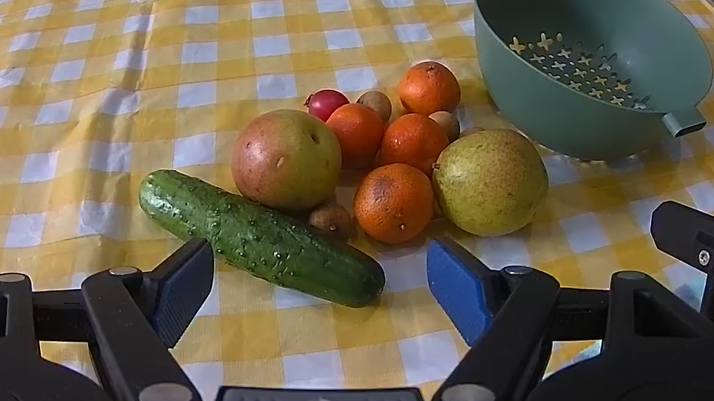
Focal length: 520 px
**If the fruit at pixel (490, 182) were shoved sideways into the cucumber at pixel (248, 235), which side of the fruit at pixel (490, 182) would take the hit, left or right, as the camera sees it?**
left

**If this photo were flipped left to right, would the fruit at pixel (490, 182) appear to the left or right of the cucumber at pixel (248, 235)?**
left

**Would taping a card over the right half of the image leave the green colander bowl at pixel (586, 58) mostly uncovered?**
no

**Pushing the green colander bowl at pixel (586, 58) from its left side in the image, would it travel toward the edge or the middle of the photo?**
the edge

